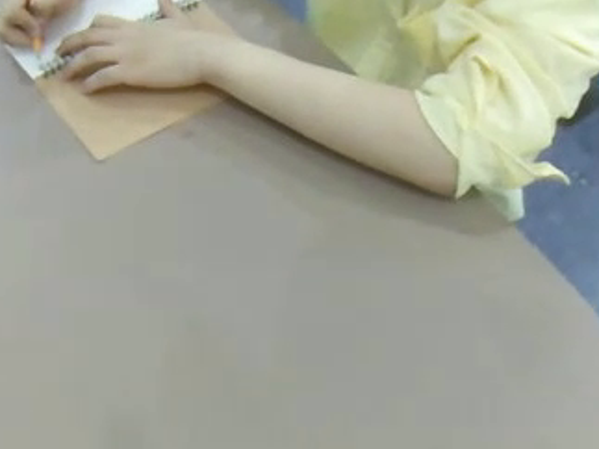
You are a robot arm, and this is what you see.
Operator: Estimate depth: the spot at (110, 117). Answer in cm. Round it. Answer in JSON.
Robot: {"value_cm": 62}
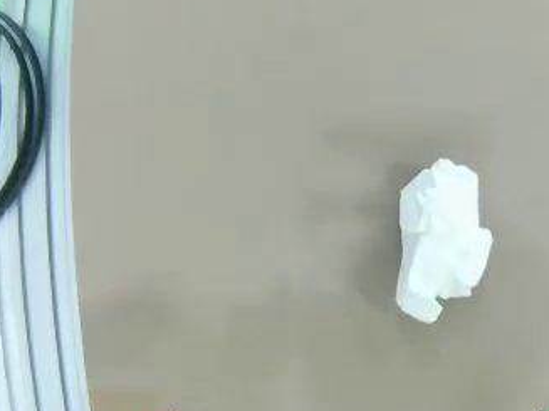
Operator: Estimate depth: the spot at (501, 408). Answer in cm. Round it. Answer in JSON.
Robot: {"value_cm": 28}
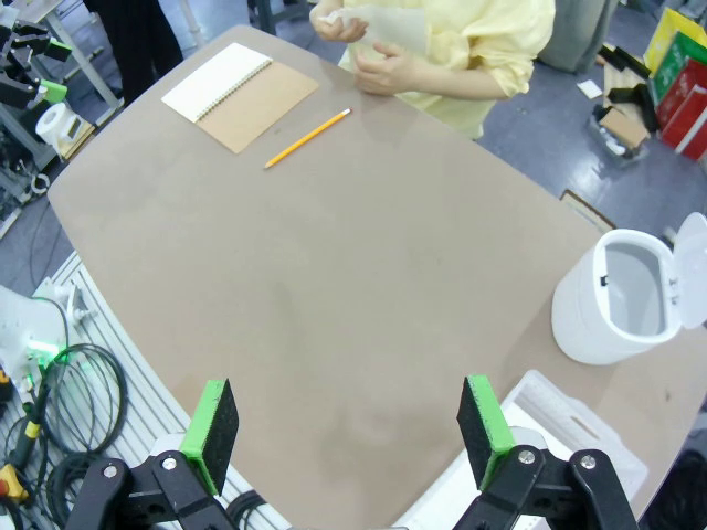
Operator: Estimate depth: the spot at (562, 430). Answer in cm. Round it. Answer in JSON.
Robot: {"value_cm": 43}
